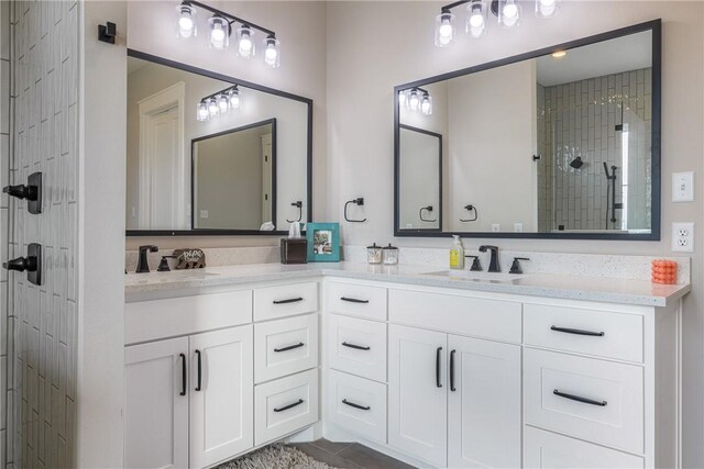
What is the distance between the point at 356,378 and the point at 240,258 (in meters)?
0.96

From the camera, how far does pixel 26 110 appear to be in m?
1.23

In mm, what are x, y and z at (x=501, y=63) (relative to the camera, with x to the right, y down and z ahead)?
(760, -875, 2242)

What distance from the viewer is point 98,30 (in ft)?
3.16

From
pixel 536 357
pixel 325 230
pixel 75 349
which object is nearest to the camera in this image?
pixel 75 349

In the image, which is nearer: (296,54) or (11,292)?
(11,292)

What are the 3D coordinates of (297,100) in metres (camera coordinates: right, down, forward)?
(-0.35, -0.87, 2.86)

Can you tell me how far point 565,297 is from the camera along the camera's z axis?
1.52 m

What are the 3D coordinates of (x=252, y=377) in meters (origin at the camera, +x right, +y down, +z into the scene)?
(-0.45, 0.64, 1.97)

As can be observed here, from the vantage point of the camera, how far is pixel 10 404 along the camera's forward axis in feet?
4.26

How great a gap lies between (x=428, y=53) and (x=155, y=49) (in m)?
1.47

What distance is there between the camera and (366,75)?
2830 millimetres

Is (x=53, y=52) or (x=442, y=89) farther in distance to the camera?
(x=442, y=89)

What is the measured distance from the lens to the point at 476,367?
1.74 meters

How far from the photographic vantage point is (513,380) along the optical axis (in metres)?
1.65

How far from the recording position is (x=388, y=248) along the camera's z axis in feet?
8.36

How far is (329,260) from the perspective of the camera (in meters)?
2.74

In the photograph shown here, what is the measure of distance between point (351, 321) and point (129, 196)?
1.22 metres

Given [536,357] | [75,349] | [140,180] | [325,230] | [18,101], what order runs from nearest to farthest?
[75,349] < [18,101] < [536,357] < [140,180] < [325,230]

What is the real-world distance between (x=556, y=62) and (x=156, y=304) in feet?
6.73

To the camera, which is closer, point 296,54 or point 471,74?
point 471,74

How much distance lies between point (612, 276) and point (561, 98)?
0.84 m

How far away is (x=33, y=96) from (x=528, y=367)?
1790 mm
